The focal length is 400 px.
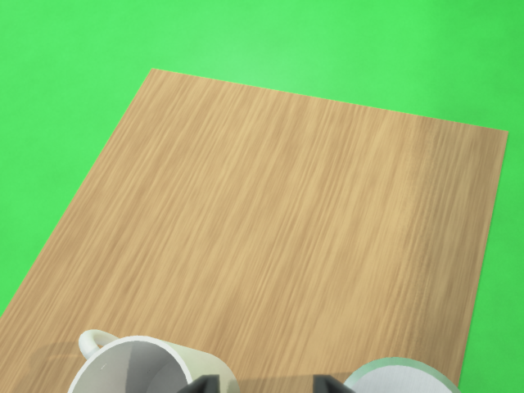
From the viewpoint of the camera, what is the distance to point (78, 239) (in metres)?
0.411

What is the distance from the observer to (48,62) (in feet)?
1.803

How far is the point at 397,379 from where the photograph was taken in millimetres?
191

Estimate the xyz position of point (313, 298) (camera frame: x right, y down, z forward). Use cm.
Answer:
(4.3, 8.5, 33.6)

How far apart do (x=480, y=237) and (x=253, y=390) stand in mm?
220

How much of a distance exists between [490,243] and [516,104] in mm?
142

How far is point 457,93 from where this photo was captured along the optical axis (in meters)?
0.394

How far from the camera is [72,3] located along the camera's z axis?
0.598 meters

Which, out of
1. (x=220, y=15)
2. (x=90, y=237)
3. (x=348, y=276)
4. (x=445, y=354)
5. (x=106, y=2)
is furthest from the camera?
(x=106, y=2)

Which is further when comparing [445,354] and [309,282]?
[309,282]

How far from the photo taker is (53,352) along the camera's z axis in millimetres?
364

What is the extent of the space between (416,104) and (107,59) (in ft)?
1.267

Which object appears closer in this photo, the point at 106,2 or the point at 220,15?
the point at 220,15

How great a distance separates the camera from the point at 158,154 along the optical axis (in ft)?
1.435

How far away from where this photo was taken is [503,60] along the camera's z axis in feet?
1.311

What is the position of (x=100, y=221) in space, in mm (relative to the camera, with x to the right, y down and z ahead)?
(-166, 26, 415)

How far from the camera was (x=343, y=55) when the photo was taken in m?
0.445

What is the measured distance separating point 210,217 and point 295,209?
83 mm

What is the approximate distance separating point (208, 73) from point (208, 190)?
158 mm

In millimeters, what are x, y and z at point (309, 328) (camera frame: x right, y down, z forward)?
(39, 107, 326)

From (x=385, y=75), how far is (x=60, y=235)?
377mm

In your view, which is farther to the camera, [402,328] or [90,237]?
[90,237]

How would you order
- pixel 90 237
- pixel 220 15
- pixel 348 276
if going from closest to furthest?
pixel 348 276 → pixel 90 237 → pixel 220 15
